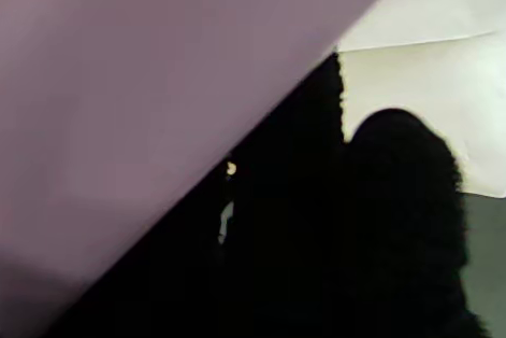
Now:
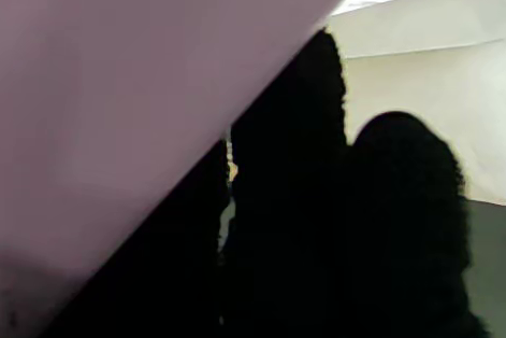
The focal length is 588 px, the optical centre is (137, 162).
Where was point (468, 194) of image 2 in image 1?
[463, 189]
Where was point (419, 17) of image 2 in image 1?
[412, 11]
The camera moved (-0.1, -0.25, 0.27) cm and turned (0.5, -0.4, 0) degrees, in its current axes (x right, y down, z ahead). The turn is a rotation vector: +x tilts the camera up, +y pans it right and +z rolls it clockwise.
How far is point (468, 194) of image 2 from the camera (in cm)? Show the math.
Match in image 1: (463, 189)
Lens distortion: small
Corrected for the turn = (463, 189) rotated by (-0.5, 0.4, 0) degrees = (469, 194)
Parallax in x = 469 - 468 = 1 px, too small to triangulate
Depth by eye ≈ 54.7 cm
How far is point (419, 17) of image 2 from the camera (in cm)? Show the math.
Match in image 1: (412, 11)
Lens distortion: small
Corrected for the turn = (412, 11) rotated by (-0.5, 0.4, 0) degrees = (416, 16)
Parallax in x = 416 - 419 = -3 px, too small to triangulate
Depth by eye ≈ 57.0 cm
